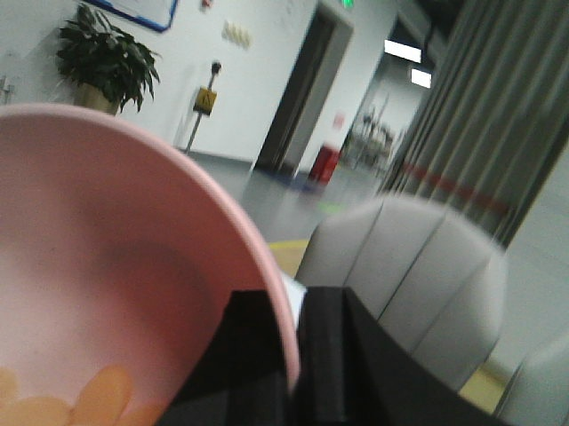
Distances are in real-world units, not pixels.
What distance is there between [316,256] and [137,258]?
969 millimetres

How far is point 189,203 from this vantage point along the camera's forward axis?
128 millimetres

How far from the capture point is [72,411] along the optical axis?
14.9 cm

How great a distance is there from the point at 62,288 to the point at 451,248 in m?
1.048

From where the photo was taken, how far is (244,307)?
0.338 feet

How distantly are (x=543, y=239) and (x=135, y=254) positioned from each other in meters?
2.927

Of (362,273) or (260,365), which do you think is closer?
(260,365)

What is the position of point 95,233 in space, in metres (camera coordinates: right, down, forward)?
(-0.063, 0.011, 0.149)

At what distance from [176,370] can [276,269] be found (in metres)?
0.079

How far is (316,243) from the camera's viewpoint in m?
1.103

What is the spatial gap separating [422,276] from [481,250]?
149 mm

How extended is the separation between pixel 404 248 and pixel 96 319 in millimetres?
1041

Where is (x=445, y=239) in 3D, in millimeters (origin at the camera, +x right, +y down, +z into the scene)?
(409, 91, 1095)

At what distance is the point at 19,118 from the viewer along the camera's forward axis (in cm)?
10.9

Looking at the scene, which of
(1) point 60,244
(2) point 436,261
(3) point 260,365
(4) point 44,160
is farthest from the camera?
(2) point 436,261

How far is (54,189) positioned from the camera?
135 millimetres

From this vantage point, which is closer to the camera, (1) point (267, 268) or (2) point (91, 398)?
(1) point (267, 268)

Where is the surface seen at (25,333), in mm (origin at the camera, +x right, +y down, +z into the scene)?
(-87, 44, 150)

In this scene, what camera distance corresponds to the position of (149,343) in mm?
157

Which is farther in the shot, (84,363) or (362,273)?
(362,273)

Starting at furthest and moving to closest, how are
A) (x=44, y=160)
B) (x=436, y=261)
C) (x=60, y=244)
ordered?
(x=436, y=261), (x=60, y=244), (x=44, y=160)

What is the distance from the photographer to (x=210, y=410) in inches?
2.90

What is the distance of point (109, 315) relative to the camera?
0.158m
